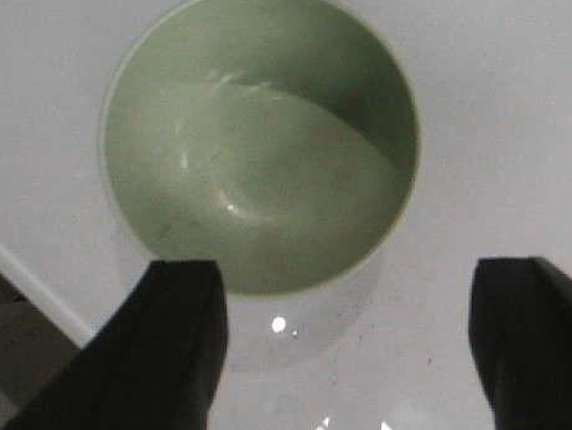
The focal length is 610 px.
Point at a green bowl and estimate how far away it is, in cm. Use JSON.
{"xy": [259, 124], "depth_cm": 30.4}
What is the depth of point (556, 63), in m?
0.31
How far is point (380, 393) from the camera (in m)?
0.29
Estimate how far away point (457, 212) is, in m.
0.30
